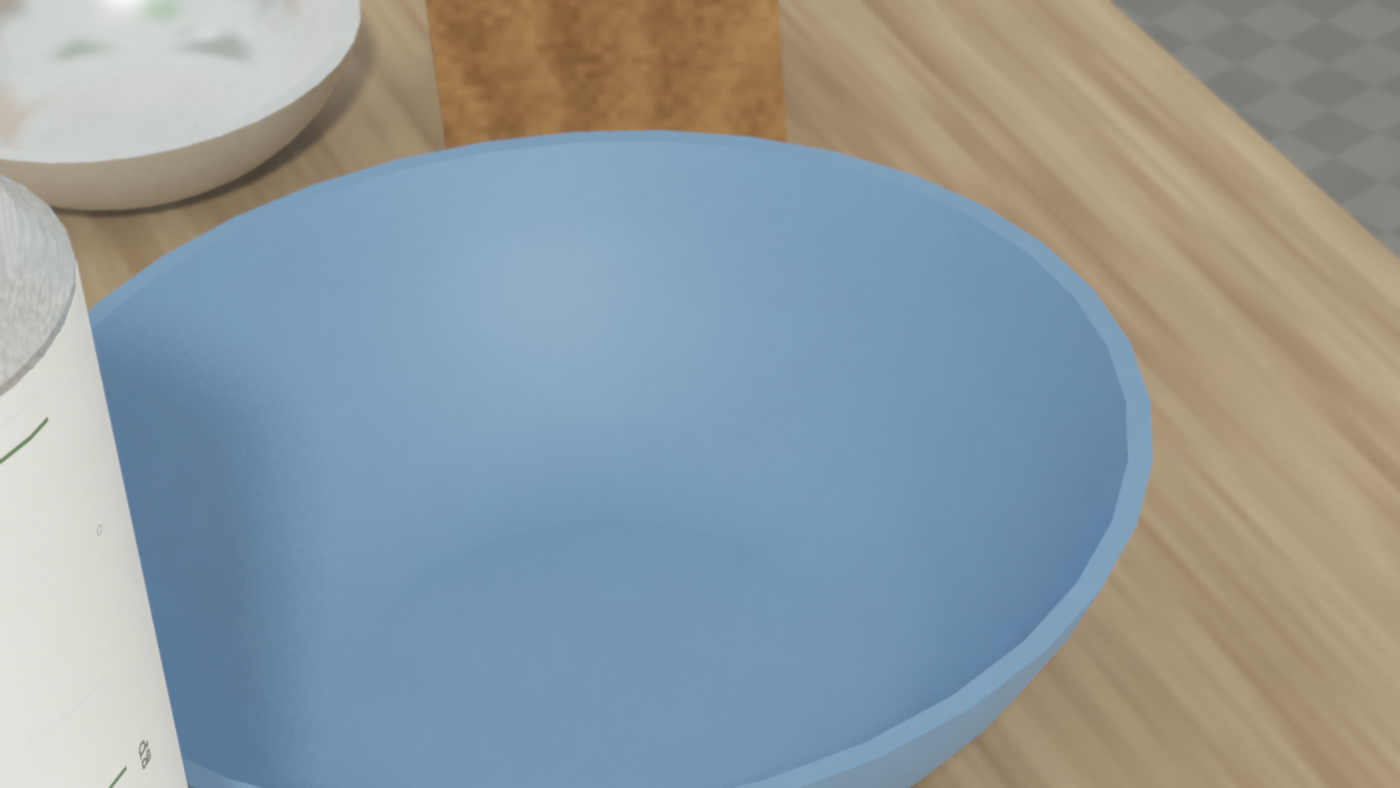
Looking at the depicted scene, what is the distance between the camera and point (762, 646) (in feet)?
1.45

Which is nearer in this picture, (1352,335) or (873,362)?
(873,362)

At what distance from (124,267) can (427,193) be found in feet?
0.26

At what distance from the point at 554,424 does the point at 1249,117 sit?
1.33 meters

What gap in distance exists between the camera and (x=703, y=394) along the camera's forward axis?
0.47m

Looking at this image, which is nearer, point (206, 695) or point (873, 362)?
point (206, 695)

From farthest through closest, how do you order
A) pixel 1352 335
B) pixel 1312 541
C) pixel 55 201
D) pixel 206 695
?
pixel 55 201 → pixel 1352 335 → pixel 1312 541 → pixel 206 695

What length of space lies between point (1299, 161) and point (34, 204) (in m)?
1.47

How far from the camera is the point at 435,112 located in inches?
22.43

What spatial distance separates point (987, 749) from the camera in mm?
429

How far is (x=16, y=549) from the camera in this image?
288mm

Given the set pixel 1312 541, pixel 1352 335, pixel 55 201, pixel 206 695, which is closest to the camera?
pixel 206 695

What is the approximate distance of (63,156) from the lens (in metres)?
0.52

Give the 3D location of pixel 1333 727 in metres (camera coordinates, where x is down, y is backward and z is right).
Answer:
(0.042, -0.428, 0.080)

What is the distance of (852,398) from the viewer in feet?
1.53

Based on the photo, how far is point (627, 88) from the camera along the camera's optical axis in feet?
1.75

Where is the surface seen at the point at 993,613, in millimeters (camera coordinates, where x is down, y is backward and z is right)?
(28, -427, 37)

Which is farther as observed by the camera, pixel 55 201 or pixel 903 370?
pixel 55 201

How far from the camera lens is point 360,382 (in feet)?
1.55

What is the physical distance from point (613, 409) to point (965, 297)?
0.06 m

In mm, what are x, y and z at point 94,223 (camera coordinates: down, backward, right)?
(-28, -548, -98)

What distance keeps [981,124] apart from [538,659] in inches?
5.96

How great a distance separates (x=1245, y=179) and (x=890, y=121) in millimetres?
60
